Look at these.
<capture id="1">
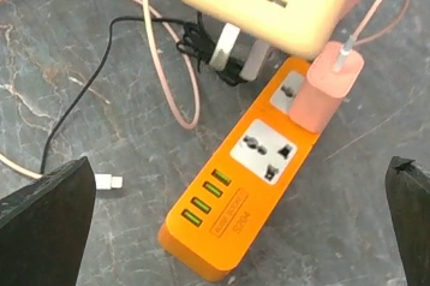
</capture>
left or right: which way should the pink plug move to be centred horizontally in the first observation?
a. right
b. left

b

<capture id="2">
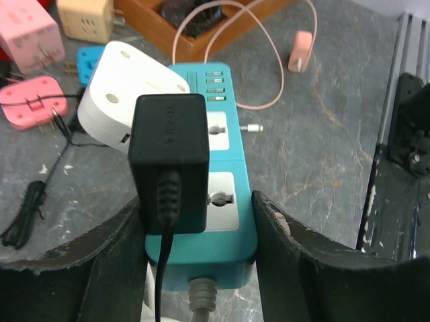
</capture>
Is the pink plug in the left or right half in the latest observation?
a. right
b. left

b

